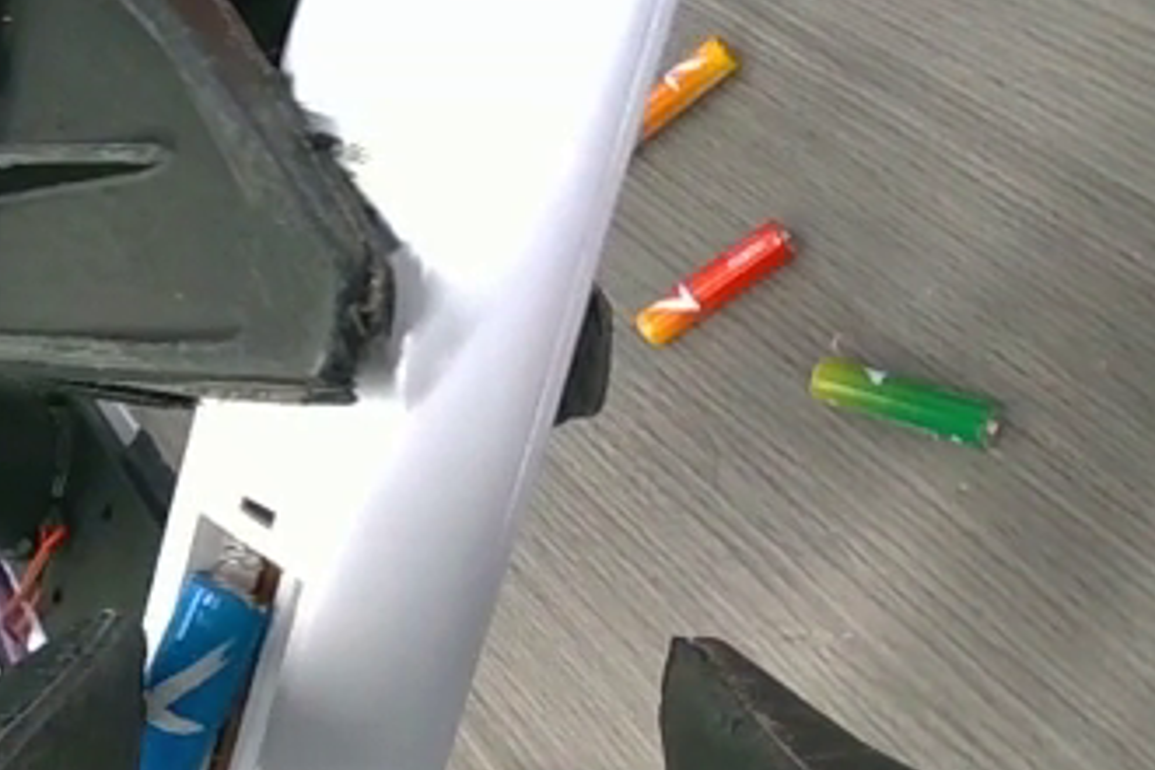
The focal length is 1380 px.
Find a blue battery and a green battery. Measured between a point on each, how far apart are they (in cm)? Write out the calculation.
Blue battery: at (204, 656), depth ≈ 14.8 cm
Green battery: at (960, 418), depth ≈ 29.2 cm
Difference in the image plane ≈ 14.2 cm
Depth difference = 29.2 - 14.8 = 14.4 cm
Distance = √(difference in the image plane² + depth difference²) = √(14.2² + 14.4²) = 20.2 cm
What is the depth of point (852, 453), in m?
0.32
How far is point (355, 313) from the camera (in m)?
0.12
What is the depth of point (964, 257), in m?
0.30
